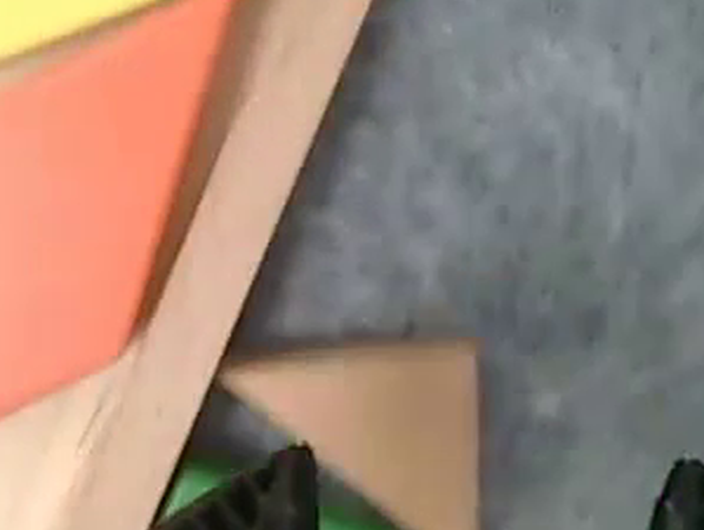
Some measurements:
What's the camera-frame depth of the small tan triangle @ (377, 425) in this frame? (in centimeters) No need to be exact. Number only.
15

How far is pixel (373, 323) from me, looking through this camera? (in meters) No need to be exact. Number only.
0.15

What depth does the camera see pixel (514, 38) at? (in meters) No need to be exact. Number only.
0.14

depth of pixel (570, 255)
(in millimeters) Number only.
149

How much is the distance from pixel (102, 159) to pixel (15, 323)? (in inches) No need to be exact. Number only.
1

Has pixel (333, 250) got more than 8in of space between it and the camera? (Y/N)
N

